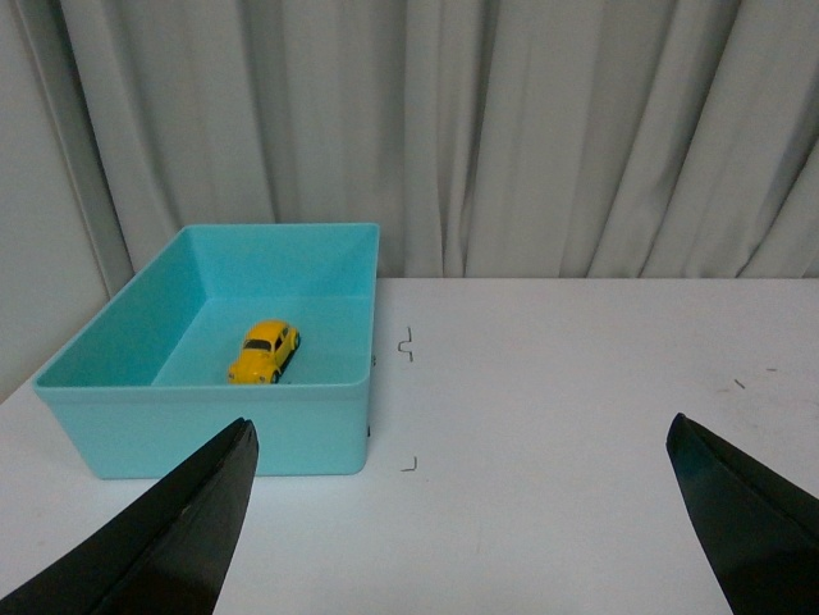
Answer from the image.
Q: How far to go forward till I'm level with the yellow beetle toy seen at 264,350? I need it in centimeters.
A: 31.8
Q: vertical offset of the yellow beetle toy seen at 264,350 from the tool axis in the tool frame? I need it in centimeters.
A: 19.7 down
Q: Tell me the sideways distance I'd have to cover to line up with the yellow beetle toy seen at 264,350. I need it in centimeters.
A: 14.3 to the left
